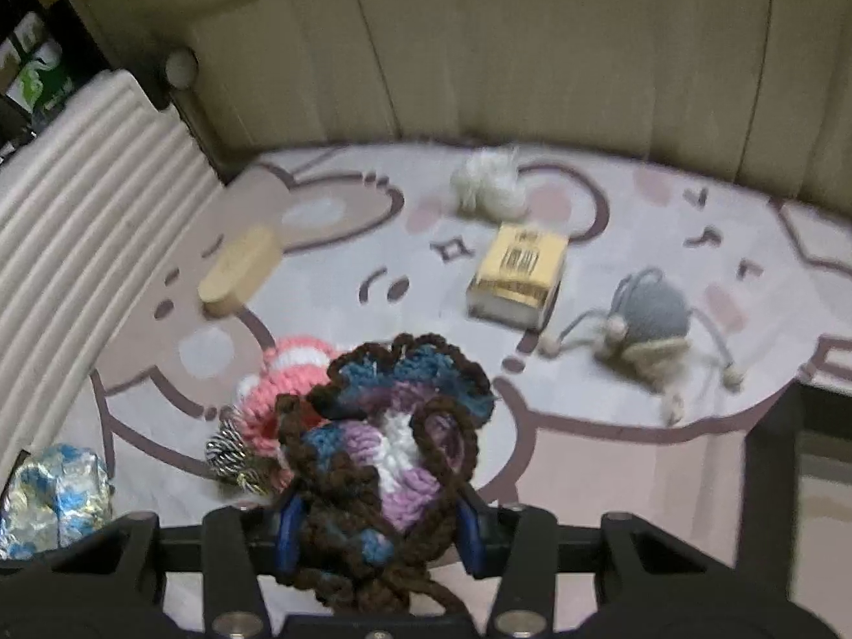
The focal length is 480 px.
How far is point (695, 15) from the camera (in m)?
0.228
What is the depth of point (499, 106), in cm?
38.9
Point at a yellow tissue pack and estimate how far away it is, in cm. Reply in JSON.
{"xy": [519, 265], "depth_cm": 31.0}
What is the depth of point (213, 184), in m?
0.526
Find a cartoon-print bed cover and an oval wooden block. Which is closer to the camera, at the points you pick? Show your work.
Cartoon-print bed cover: at (600, 456), depth ≈ 25.4 cm
Oval wooden block: at (241, 272), depth ≈ 39.0 cm
Compare the depths: 25.4 < 39.0
Answer: cartoon-print bed cover
